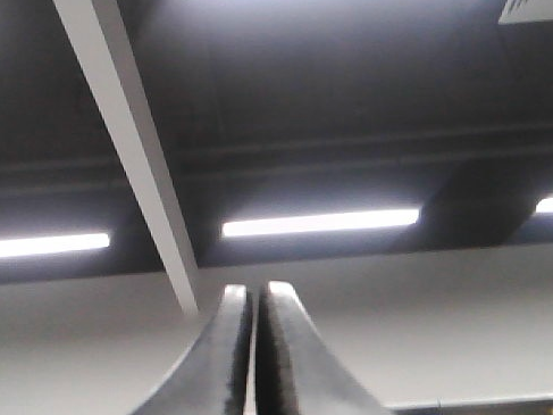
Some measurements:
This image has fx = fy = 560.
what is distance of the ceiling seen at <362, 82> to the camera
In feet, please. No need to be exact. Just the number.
11

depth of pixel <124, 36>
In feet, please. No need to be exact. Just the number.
7

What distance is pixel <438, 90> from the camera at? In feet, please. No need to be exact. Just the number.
12

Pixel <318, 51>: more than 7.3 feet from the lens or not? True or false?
true

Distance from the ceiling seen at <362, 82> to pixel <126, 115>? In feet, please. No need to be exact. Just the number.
5

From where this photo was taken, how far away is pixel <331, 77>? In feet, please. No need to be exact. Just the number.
11

